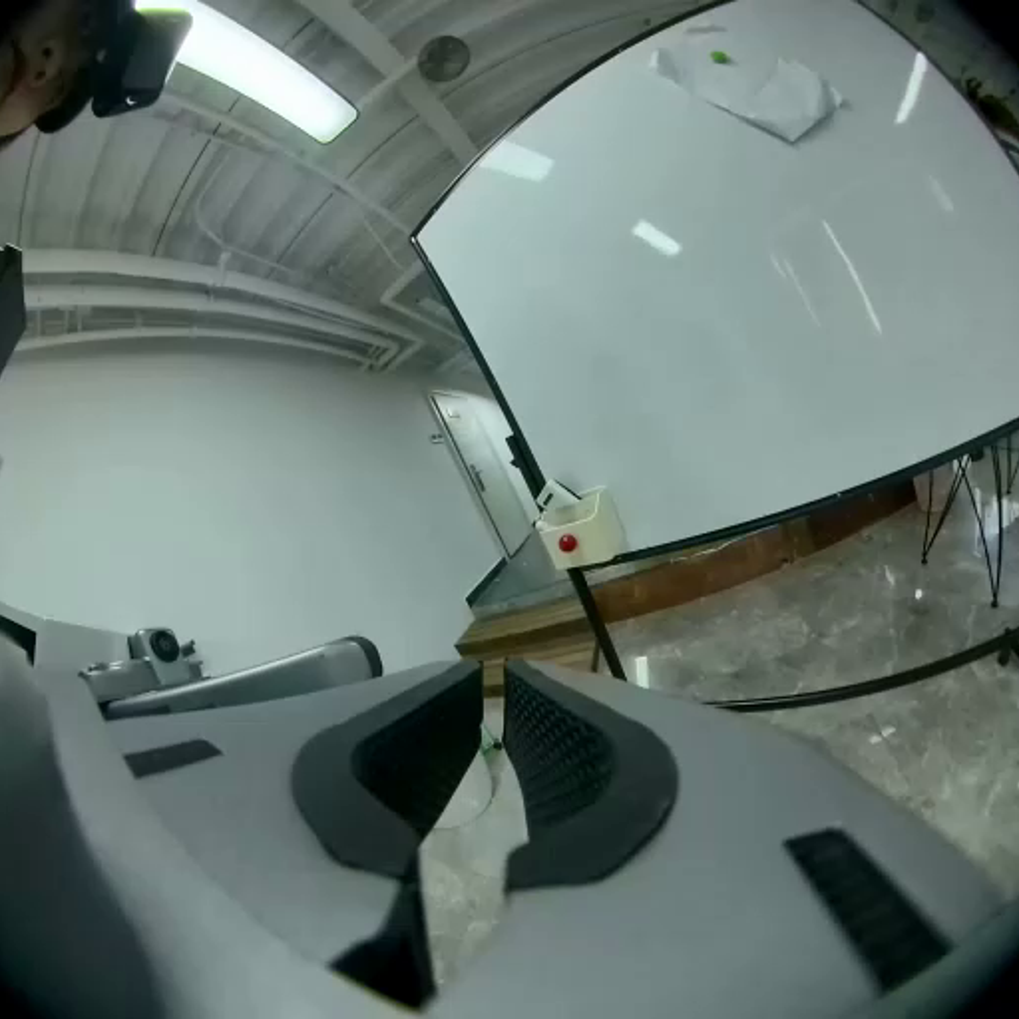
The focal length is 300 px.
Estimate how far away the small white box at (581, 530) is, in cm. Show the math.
Real size ≈ 12.4 cm
Opposite edges: (570, 505), (598, 565)
Size in pixels = √((598 − 570)² + (565 − 505)²) = 66 px
Distance from the camera = focal length × real size ÷ size in pixels = 300 × 12.4 ÷ 66 = 56.4 cm
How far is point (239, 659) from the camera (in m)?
1.09
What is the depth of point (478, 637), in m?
2.06
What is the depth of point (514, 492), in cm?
400.4
